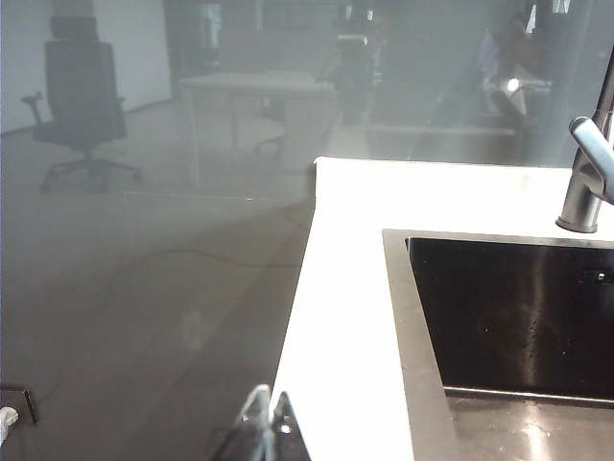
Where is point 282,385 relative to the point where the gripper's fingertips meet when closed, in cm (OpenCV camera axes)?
(-1.1, 5.6, 17.0)

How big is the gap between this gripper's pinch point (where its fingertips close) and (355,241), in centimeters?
40.2

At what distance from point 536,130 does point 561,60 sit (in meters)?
0.088

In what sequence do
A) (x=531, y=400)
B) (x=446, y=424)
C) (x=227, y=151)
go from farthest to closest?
1. (x=227, y=151)
2. (x=531, y=400)
3. (x=446, y=424)

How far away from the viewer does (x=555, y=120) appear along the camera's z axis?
1.896 feet

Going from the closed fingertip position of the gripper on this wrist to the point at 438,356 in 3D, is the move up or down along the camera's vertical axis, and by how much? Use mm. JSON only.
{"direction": "down", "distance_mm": 120}

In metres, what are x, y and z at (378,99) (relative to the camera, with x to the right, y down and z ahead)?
(0.086, -0.179, 0.590)

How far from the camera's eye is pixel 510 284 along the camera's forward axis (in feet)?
1.665

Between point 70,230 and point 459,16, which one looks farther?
point 70,230

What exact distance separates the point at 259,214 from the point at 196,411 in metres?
0.411

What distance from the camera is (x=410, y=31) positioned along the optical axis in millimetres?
556

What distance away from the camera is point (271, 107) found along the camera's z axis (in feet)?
1.976

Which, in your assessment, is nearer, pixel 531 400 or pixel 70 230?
pixel 531 400

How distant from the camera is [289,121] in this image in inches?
23.94

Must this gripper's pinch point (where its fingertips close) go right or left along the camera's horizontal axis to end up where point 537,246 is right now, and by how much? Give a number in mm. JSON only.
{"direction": "right", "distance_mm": 258}

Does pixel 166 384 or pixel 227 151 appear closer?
pixel 227 151

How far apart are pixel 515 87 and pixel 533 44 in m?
0.053

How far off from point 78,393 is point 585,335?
83.3 centimetres

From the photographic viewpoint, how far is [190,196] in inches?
25.73

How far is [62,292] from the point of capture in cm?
73.1

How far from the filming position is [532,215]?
0.593 meters

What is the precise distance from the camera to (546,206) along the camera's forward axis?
599 millimetres

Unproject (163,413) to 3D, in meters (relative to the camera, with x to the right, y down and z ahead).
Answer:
(-0.282, 0.338, 0.814)

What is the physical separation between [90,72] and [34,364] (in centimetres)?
53.8

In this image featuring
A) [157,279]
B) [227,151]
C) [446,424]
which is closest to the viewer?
[446,424]

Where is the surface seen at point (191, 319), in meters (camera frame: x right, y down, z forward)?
(-0.208, 0.147, 0.732)

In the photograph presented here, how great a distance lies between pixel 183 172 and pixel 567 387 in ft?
1.931
